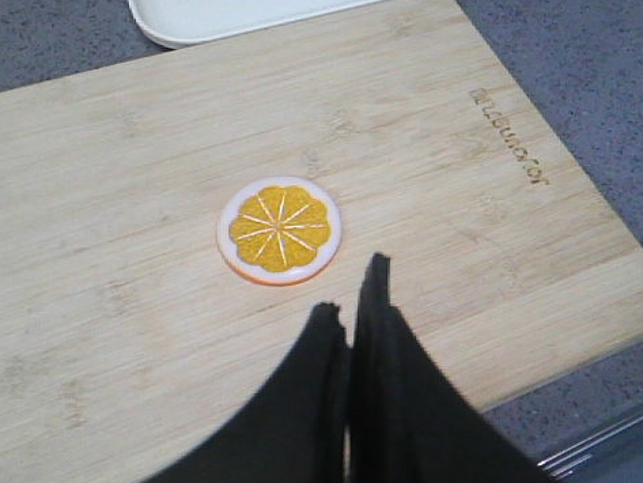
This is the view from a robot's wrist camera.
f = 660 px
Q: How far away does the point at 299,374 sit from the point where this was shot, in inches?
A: 3.8 in
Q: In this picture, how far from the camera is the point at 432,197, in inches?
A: 12.8 in
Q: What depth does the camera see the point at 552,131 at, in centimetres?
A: 34.5 cm
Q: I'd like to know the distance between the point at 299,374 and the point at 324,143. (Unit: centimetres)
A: 25.6 cm
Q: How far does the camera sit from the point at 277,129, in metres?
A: 0.346 m
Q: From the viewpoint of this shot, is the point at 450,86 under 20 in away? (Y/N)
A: Y
